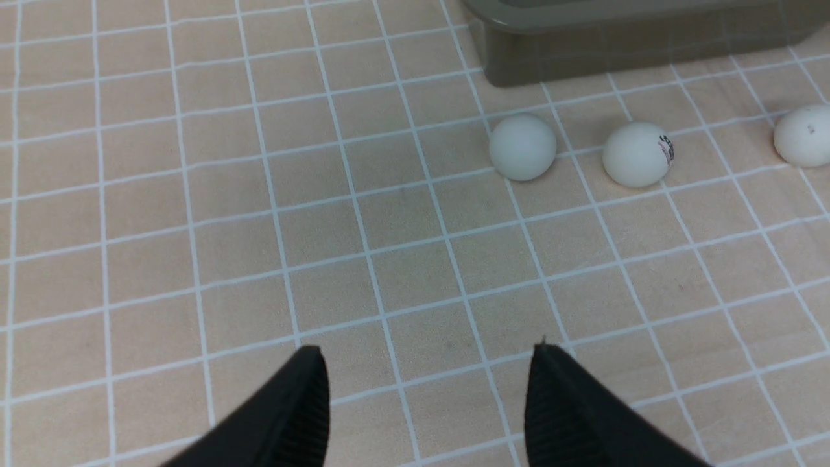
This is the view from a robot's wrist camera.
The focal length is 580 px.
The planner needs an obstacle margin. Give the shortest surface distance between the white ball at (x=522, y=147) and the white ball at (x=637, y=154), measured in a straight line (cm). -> 3
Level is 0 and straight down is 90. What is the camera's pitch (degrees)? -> 64
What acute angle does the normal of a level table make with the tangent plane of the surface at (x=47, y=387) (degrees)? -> 90
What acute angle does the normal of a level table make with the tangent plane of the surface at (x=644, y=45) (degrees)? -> 16
